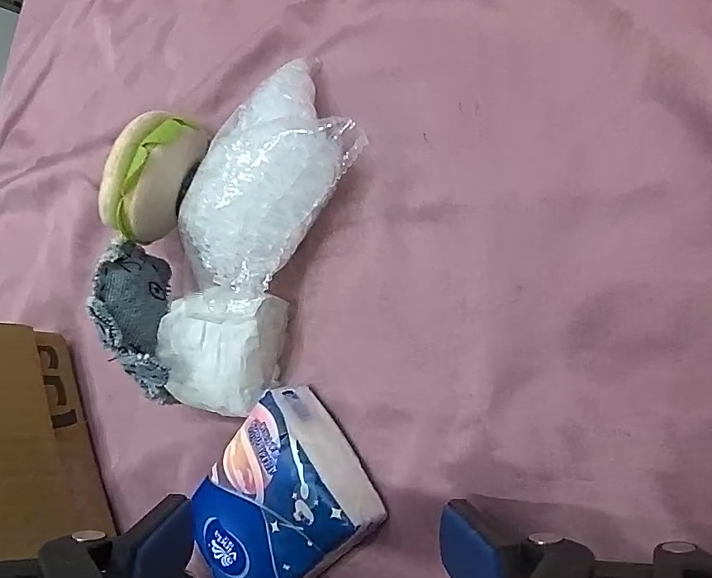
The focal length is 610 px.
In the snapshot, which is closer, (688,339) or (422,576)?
(688,339)

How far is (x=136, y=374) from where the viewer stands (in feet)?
0.675

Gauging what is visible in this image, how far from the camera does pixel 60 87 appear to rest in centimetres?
37.1

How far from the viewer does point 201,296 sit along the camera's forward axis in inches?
8.04

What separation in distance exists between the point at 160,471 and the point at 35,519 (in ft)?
0.210

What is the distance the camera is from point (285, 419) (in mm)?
178

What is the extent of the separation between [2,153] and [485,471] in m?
0.435

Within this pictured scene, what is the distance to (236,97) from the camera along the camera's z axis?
0.243 meters

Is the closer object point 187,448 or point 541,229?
point 541,229

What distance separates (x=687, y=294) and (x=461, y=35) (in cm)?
10.3

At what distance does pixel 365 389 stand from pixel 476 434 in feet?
0.130

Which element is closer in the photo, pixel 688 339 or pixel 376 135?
pixel 688 339

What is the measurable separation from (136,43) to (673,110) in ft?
0.932

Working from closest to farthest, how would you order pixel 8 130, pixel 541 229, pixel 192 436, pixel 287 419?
pixel 541 229
pixel 287 419
pixel 192 436
pixel 8 130

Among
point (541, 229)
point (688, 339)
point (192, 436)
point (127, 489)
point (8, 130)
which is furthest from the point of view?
point (8, 130)

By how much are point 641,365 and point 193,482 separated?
174 mm

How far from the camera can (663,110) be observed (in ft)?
0.428

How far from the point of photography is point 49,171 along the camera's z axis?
13.09 inches

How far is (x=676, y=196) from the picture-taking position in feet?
0.420

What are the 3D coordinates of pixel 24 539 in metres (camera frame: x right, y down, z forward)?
(-0.143, 0.106, 0.222)

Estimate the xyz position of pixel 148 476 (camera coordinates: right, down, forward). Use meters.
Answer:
(-0.091, 0.081, 0.252)

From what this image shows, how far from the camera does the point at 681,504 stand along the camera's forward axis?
0.117 m

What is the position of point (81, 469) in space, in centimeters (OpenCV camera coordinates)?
(-13.3, 8.5, 26.8)
